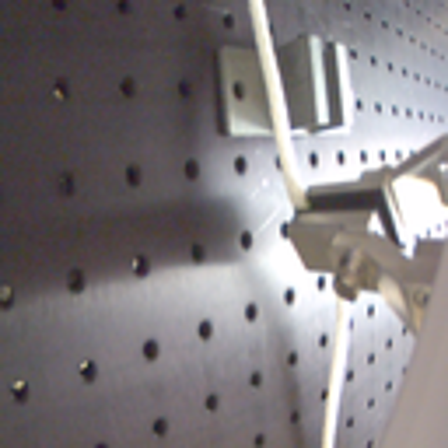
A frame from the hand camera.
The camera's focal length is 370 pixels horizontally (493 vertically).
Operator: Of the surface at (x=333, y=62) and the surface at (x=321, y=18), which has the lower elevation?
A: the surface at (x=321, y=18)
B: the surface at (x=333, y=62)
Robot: A
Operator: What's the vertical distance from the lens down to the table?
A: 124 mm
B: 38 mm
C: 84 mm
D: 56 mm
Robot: A
